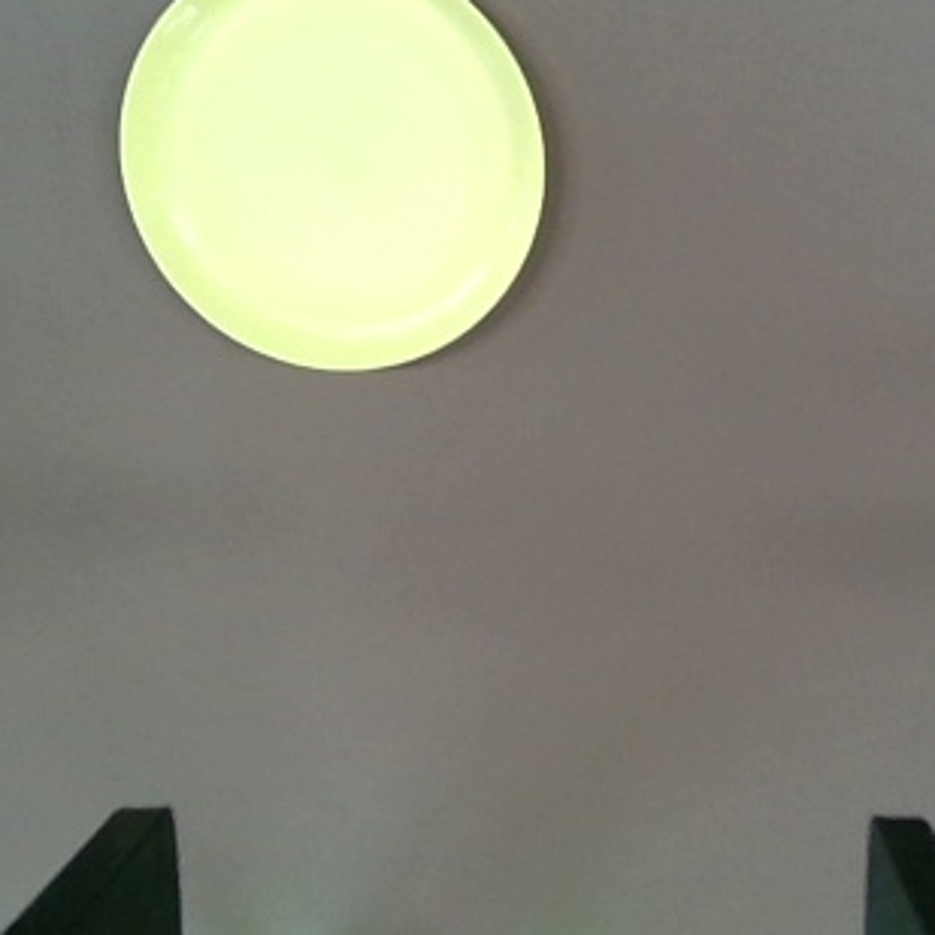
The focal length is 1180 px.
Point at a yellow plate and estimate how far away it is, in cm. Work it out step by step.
Position in the image: (334, 143)
Edges: (122, 155), (543, 155)
Apparent span = 543 − 122 = 421 px
True span ≈ 18.6 cm
Depth = focal length × true span / apparent span = 1180 × 18.6 / 421 = 52.1 cm
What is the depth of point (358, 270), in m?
0.542
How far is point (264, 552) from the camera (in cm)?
59.2
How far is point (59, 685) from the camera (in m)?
0.618
